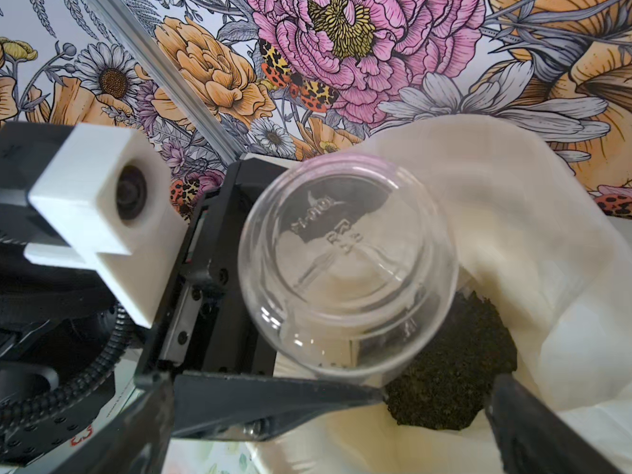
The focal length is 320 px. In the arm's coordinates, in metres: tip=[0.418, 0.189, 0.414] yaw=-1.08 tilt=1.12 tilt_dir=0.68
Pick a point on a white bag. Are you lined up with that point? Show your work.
White bag: pixel (544, 256)
Where the gripper would land, going straight down: (364, 403)
Offset right in the image: about 0.115 m
Offset up in the image: about 0.109 m
Image right, in the arm's axes = (cos(yaw), sin(yaw)) = (cos(-1.08), sin(-1.08)) = (0.471, -0.882)
Image up, in the arm's axes = (-sin(yaw), cos(yaw)) = (0.882, 0.471)
Move = offset right * image right + offset up * image up = 0.115 * (0.471, -0.882) + 0.109 * (0.882, 0.471) = (0.150, -0.050) m
New position = tip + move = (0.418, 0.189) + (0.150, -0.050) = (0.568, 0.139) m
Length of the move = sqrt(0.150^2 + (-0.050)^2) = 0.158 m
Lined up (within 0.02 m)? 0.158 >= 0.02, so no
